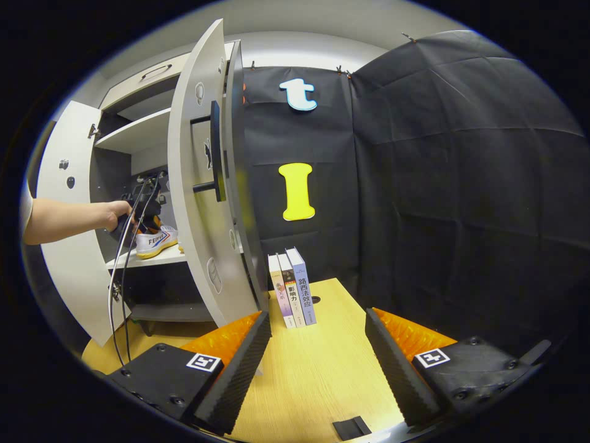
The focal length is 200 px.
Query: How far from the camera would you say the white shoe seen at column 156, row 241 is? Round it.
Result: Approx. 47cm
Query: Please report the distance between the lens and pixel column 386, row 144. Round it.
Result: Approx. 81cm
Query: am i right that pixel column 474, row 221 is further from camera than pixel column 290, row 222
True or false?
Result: False
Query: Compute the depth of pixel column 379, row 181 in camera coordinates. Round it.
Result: Approx. 91cm
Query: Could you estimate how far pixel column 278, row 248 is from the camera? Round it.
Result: Approx. 98cm
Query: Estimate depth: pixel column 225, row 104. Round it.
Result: Approx. 39cm
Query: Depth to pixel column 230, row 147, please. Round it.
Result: Approx. 42cm
